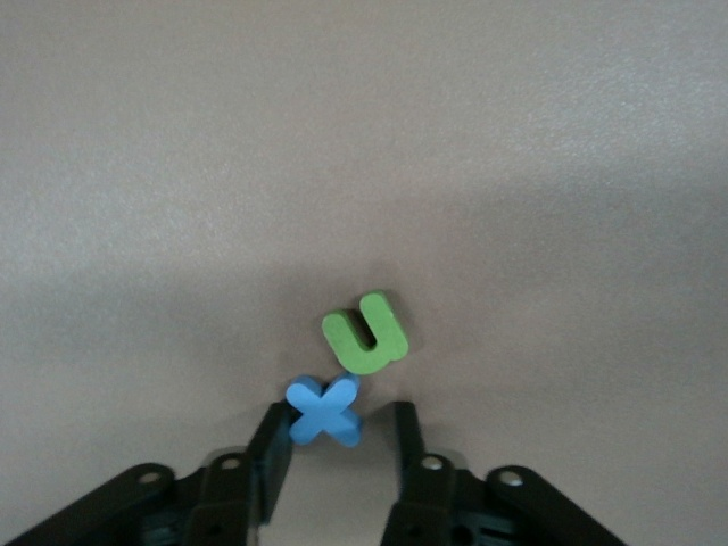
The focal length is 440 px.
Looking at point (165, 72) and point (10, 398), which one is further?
point (10, 398)

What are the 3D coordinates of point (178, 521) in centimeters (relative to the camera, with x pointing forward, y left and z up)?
(10.5, 4.6, -5.9)

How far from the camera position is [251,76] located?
0.141 m

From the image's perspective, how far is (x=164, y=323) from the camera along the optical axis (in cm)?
15.6

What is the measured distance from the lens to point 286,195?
146 millimetres

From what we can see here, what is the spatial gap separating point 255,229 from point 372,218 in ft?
0.130

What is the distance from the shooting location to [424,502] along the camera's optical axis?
0.313ft

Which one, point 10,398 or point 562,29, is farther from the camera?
point 10,398

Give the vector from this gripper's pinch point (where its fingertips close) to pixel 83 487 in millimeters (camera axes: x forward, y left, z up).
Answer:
(3, 99, -18)

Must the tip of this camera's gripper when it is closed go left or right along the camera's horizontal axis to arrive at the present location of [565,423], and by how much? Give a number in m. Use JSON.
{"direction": "right", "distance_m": 0.078}

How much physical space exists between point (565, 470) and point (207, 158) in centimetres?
16.3

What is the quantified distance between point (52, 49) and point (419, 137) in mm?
124

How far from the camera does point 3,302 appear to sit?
0.522 ft

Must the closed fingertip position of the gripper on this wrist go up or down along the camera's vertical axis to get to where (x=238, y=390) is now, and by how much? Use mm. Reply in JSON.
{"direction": "up", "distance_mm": 22}

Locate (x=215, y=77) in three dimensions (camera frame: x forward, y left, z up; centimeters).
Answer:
(14.2, 4.9, 6.5)

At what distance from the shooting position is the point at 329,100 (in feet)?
0.462

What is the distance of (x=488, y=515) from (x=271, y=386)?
0.275 ft

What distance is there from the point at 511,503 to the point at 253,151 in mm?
125

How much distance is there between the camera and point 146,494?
10.2cm

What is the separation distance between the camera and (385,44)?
137 mm

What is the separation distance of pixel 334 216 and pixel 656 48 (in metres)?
0.111

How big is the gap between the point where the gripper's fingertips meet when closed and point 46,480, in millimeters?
115

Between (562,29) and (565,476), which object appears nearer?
(562,29)

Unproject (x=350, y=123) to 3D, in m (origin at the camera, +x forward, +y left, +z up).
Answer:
(0.141, 0.005, 0.050)

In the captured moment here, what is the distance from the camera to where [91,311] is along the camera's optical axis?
157mm
